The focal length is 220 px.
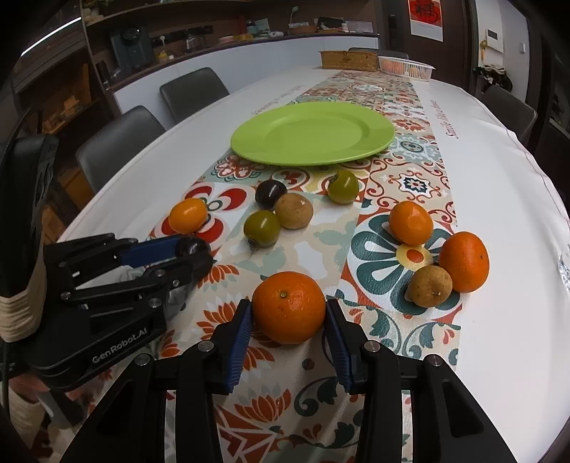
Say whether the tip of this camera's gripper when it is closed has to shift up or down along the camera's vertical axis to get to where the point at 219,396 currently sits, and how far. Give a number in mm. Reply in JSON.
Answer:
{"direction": "down", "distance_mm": 54}

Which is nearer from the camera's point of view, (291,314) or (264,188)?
(291,314)

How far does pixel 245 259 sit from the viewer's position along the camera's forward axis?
0.164m

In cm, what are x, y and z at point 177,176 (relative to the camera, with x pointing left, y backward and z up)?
(15.6, -27.1, 9.6)

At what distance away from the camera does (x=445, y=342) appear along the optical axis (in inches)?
3.99

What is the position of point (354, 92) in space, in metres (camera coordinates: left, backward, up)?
(-0.162, -0.426, 0.376)

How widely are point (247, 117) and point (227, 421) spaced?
45.7cm

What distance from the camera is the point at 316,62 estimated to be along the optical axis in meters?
1.396

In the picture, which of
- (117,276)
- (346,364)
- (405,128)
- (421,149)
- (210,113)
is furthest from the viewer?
(210,113)

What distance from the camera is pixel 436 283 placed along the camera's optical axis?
103 millimetres

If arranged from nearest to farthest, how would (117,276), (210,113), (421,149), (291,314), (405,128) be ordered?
(291,314) < (117,276) < (421,149) < (405,128) < (210,113)

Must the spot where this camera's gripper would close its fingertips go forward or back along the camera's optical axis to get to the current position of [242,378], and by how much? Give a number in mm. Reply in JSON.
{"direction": "back", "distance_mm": 19}

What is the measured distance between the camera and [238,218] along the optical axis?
19.3 cm

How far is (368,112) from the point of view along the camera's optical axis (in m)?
0.274

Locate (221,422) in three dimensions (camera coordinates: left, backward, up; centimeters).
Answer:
(3.9, -9.3, -10.4)

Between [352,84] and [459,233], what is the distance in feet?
1.971

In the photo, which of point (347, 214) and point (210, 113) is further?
point (210, 113)

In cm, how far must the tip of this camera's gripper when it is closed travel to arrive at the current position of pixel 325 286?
2.8

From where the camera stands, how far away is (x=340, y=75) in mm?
605

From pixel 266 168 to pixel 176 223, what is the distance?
11.7 centimetres

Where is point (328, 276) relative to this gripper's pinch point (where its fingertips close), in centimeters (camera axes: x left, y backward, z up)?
(-2.6, -1.5, 1.5)

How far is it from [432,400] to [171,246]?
180 mm

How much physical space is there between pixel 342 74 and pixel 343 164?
0.710 metres

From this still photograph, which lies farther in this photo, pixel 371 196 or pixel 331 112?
pixel 331 112

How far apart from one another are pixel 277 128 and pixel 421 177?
216 mm

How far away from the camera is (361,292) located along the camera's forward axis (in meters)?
0.134

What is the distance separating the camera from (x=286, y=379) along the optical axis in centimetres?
10.8
